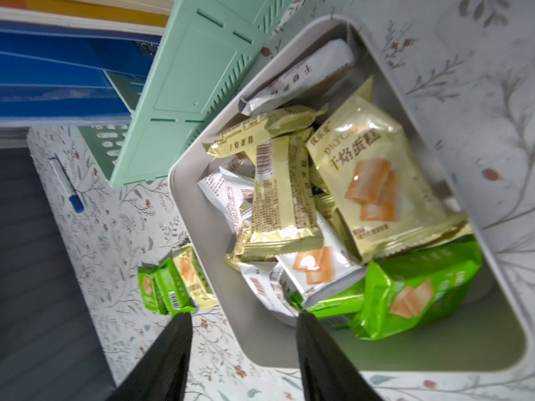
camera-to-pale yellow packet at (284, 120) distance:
140 mm.
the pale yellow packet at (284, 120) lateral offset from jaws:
22 mm right.
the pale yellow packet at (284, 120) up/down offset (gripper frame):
65 mm up.
